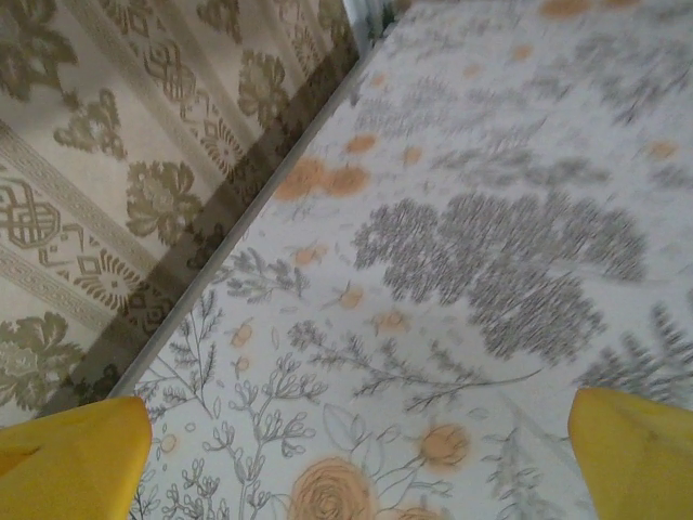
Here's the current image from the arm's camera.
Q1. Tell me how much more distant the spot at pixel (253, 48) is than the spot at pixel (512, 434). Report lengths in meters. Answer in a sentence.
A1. The spot at pixel (253, 48) is 0.191 metres farther back.

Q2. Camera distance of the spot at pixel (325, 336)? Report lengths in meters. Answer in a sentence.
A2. The spot at pixel (325, 336) sits about 0.236 metres away.

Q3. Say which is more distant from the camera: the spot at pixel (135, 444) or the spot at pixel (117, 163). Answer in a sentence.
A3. The spot at pixel (117, 163) is deeper.

